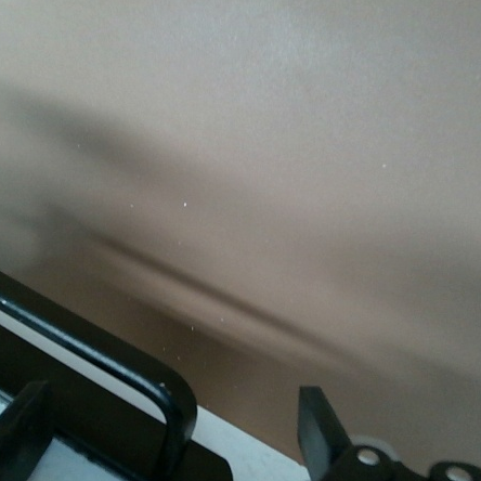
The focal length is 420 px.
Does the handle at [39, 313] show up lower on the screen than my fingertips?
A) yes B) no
B
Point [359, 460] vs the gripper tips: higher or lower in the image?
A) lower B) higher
A
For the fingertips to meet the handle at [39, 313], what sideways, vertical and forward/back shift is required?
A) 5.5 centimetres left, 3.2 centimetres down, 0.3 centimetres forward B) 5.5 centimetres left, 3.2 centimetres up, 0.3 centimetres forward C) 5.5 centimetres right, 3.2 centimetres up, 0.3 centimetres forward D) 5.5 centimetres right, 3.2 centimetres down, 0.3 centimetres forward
B
